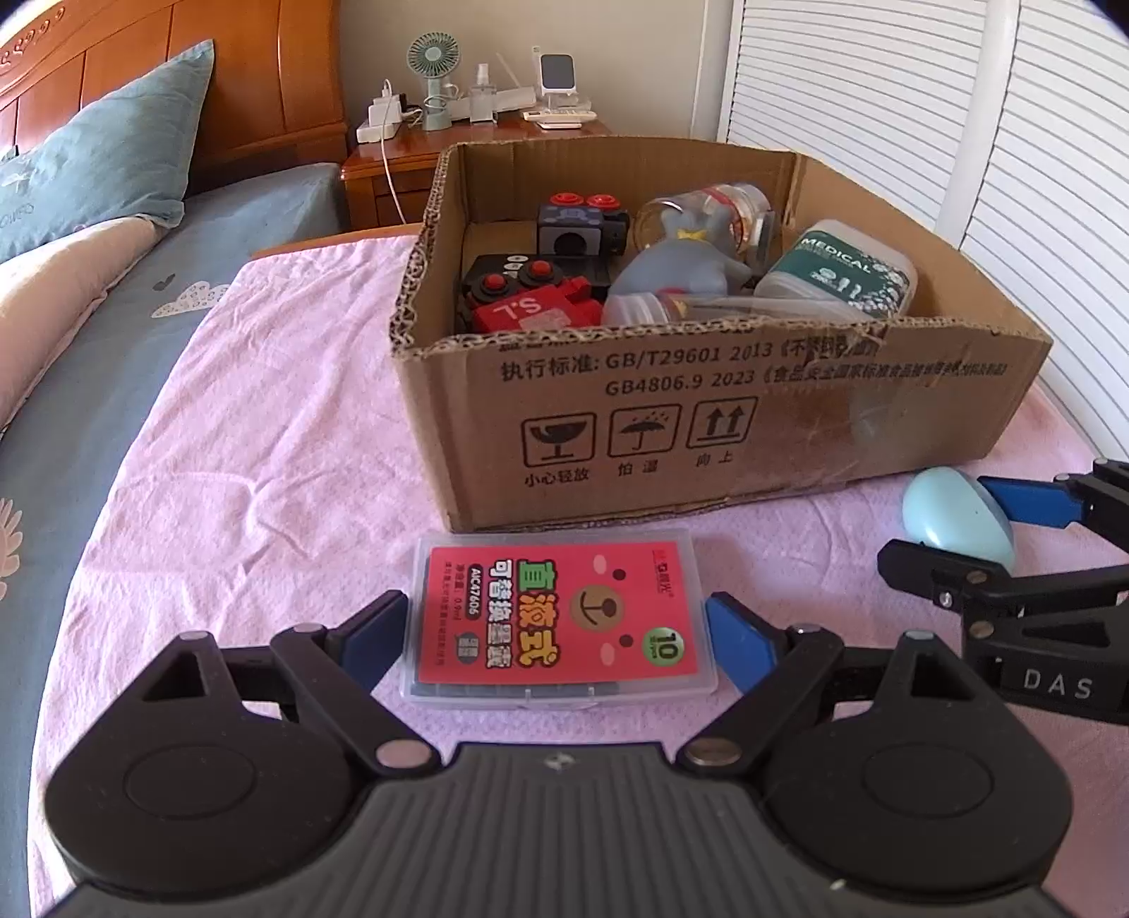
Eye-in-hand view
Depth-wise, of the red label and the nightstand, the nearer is the red label.
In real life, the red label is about 2.9in long.
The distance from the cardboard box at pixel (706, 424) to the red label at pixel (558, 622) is 2.7in.
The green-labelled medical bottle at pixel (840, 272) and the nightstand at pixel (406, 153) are 29.7in apart.
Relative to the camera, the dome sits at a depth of 6.1in.
